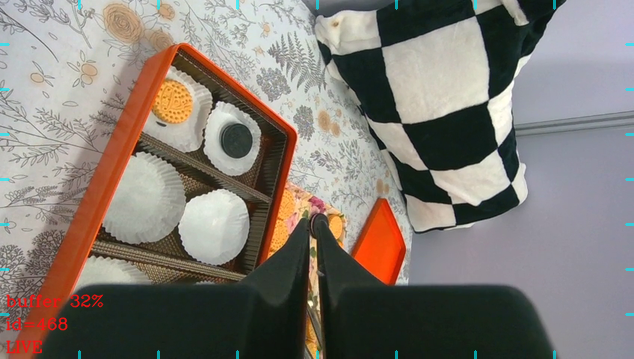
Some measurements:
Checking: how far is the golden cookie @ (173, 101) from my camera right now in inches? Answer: It's roughly 14.1 inches from the lens.
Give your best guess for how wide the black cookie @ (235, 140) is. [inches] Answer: Best guess: 1.7 inches.
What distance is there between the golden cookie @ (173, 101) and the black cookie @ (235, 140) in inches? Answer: I get 3.7 inches.
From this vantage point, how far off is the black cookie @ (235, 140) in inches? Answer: I'd say 16.9 inches.
